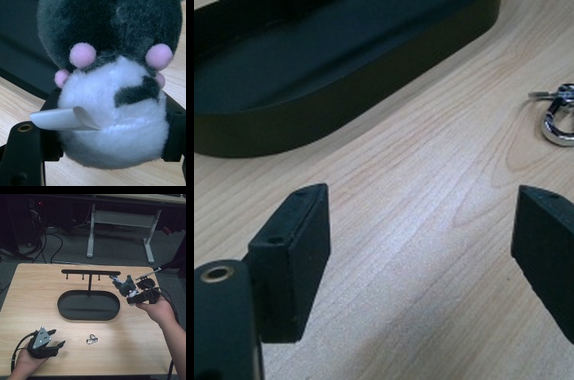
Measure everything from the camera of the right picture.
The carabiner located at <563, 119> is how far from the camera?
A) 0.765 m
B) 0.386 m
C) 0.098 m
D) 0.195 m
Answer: D
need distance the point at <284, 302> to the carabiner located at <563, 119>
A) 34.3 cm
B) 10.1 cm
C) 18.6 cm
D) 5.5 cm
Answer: C
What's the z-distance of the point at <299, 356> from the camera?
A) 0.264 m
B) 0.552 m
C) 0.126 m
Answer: C
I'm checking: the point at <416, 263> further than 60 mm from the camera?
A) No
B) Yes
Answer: B
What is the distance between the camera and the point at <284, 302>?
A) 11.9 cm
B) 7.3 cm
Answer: B
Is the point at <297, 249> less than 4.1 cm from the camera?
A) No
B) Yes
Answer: A
